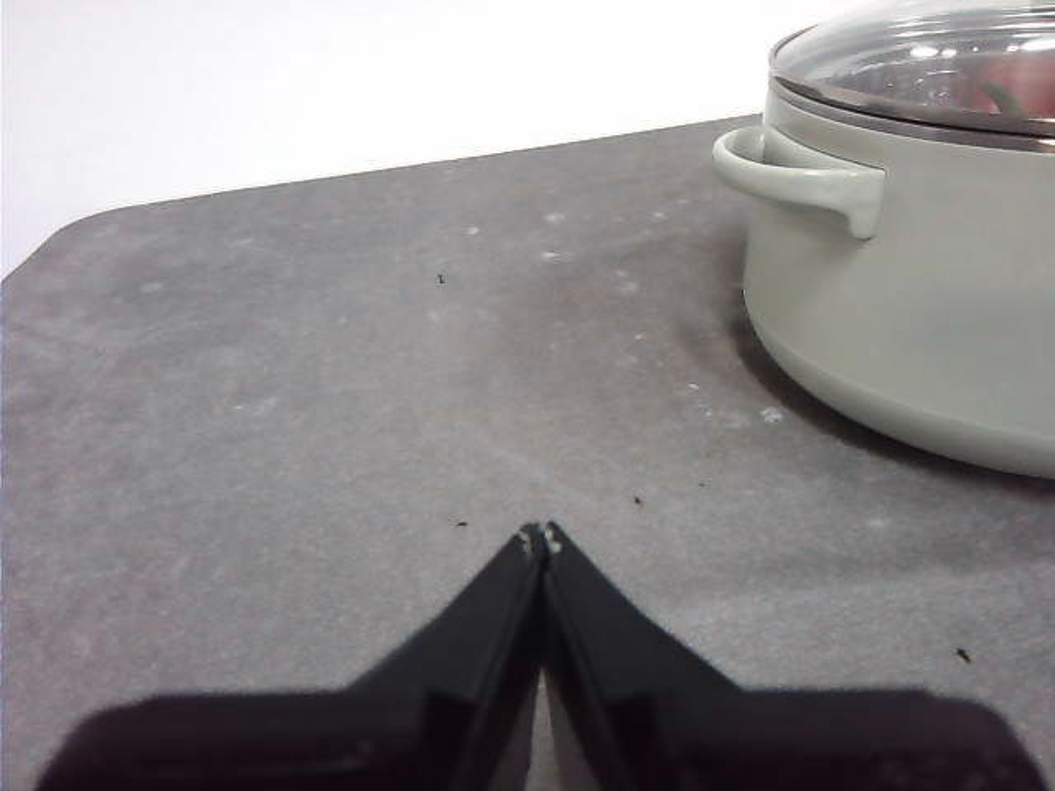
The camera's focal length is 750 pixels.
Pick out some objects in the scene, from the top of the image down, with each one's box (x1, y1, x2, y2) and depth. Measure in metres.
1. glass lid: [771, 0, 1055, 137], 0.380 m
2. white pot: [714, 81, 1055, 478], 0.271 m

